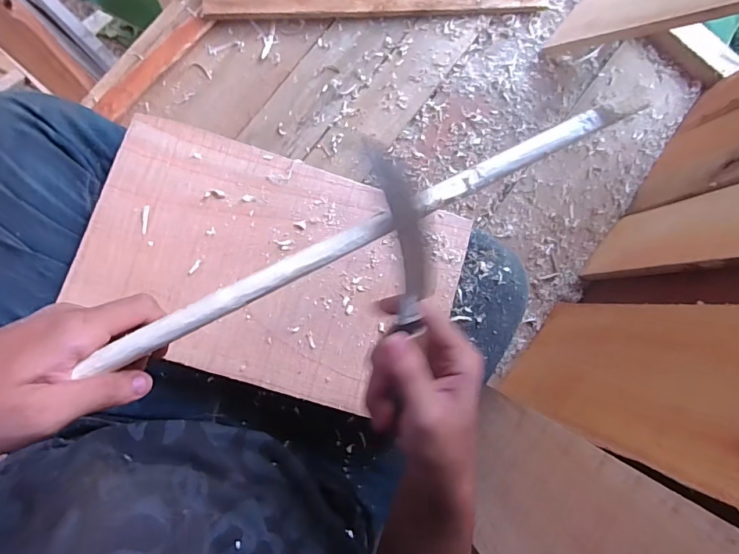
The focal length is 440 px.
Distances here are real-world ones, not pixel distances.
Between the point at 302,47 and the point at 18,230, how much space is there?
0.44 metres

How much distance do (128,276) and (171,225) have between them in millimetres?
56

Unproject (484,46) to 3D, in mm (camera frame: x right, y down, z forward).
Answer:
(176, -353, 675)

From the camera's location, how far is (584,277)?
653 millimetres

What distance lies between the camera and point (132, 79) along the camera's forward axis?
0.60 m

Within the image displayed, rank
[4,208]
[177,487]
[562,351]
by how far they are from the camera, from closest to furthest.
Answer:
[177,487], [4,208], [562,351]

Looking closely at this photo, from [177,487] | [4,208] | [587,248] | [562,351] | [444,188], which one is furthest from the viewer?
[587,248]

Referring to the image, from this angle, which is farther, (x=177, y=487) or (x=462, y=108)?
(x=462, y=108)

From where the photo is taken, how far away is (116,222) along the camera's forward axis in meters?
0.38

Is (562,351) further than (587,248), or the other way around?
(587,248)

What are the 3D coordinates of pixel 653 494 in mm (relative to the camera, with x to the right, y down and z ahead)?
(191, 146, 296)

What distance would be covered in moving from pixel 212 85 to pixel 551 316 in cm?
58.4

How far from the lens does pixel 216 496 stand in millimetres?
337

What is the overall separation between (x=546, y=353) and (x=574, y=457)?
237 millimetres

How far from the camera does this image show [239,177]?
1.316ft

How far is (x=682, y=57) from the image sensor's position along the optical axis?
0.68m

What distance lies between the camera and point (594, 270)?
638 mm

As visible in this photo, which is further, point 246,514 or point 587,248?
point 587,248

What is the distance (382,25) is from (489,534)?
0.66m

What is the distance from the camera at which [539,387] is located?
541 millimetres

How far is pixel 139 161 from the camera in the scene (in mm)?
389

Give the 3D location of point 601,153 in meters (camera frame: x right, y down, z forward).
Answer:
(0.354, -0.190, 0.675)

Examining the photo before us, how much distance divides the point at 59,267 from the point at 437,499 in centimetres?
37.0
